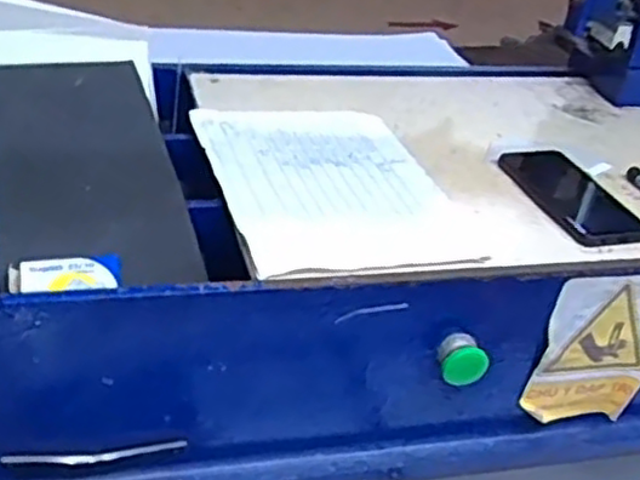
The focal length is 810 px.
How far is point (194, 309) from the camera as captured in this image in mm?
612

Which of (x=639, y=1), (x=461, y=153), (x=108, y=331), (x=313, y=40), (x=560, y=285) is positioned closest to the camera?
(x=108, y=331)

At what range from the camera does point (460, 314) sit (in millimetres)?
682

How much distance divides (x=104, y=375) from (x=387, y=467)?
0.274 metres

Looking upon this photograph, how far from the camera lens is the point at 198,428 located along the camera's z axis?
685 millimetres

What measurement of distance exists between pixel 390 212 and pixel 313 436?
21.3 cm

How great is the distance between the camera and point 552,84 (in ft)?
3.470

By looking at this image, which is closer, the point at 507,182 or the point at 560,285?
the point at 560,285

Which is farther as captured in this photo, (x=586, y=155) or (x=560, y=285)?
(x=586, y=155)

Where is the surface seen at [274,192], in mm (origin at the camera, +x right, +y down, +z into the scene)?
(-41, -43, 734)

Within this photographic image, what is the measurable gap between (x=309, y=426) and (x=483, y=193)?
0.274 m

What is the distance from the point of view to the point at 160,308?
60.6 cm

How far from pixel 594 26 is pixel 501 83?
12.5 cm

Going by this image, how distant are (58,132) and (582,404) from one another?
1.858ft

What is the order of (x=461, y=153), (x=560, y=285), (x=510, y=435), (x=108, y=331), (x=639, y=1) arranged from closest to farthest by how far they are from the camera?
(x=108, y=331) → (x=560, y=285) → (x=510, y=435) → (x=461, y=153) → (x=639, y=1)

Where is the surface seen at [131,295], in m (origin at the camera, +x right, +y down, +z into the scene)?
(-0.138, 0.040, 0.589)

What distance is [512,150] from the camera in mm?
869

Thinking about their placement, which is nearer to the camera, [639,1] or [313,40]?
[639,1]

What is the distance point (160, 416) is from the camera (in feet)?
2.180

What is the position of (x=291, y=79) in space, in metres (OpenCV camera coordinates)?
(-0.034, -0.191, 0.967)

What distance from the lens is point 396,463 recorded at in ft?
2.443

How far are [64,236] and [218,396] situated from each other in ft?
0.612

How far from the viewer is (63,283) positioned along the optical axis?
2.064 ft
